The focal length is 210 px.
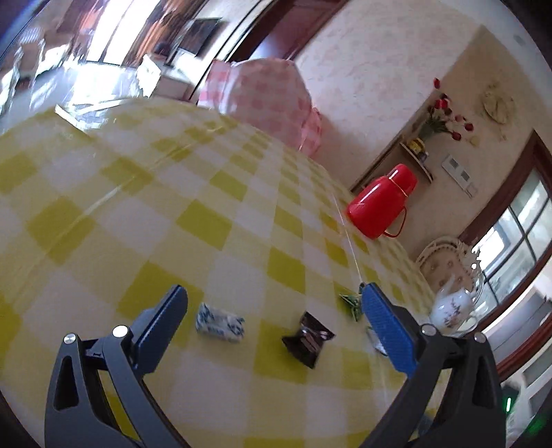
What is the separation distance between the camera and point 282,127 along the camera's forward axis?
1032 millimetres

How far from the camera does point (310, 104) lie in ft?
3.69

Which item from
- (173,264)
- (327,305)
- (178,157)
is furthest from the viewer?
(178,157)

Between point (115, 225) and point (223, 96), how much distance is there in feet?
3.13

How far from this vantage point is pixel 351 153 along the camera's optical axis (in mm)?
1143

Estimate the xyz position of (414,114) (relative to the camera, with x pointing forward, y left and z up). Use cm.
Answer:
(86.9, -77.6, 62.6)

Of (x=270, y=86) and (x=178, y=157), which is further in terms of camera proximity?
(x=270, y=86)

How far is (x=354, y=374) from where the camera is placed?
0.19 m

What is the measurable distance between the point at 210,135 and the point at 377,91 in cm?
111.0

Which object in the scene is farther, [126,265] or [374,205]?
[374,205]

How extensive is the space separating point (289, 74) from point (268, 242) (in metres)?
1.08

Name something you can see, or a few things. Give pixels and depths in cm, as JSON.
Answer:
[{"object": "green packet", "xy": [351, 303], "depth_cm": 26.9}, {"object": "yellow-and-white checked table", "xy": [145, 220], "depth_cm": 17.6}, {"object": "red thermos jug", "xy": [381, 204], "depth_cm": 54.5}, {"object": "pink checked chair cover", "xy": [265, 100], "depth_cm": 94.1}, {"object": "dark brown packet", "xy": [308, 339], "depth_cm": 17.0}, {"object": "blue-and-white packet", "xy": [219, 322], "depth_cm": 14.3}]

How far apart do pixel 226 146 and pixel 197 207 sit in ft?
0.77

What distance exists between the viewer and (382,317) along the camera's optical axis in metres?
0.08

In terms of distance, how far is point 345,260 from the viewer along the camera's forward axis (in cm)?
38.2

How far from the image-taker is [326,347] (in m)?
0.20

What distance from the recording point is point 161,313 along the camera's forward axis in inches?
3.11

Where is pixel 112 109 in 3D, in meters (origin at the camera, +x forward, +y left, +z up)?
(0.256, 0.294, 0.213)
